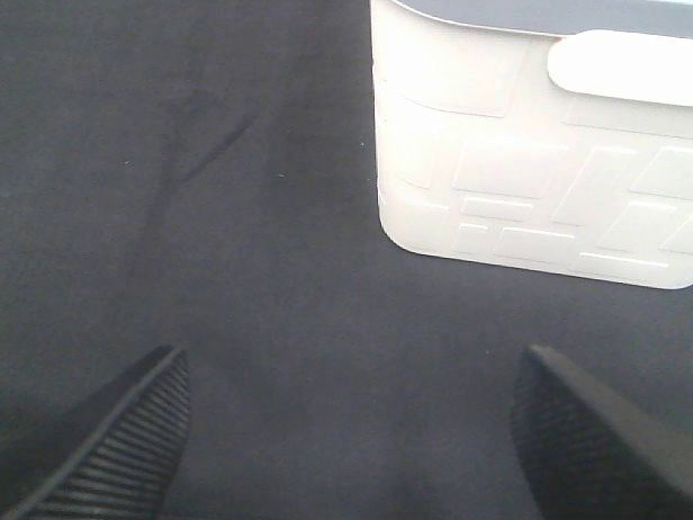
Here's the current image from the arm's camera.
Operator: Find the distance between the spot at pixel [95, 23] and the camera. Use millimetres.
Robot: Roughly 491 millimeters from the viewpoint.
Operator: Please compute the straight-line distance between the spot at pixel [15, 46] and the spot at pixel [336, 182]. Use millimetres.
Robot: 310 millimeters
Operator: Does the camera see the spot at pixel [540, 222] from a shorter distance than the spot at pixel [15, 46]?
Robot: Yes.
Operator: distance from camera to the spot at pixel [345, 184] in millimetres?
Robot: The depth is 400 millimeters.
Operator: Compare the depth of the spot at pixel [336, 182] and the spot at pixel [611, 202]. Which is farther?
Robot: The spot at pixel [336, 182], I'd say.
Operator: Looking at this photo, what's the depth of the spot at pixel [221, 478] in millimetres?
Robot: Depth: 301 millimeters.
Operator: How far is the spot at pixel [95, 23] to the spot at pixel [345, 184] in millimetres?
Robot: Looks like 282 millimeters.
